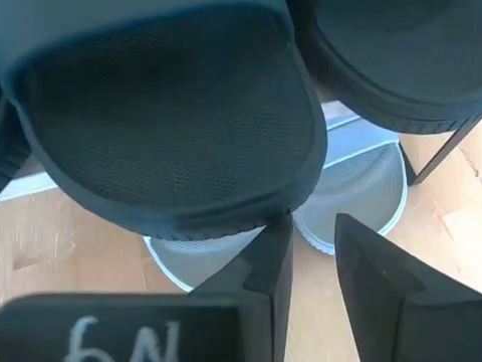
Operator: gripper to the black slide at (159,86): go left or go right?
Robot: left
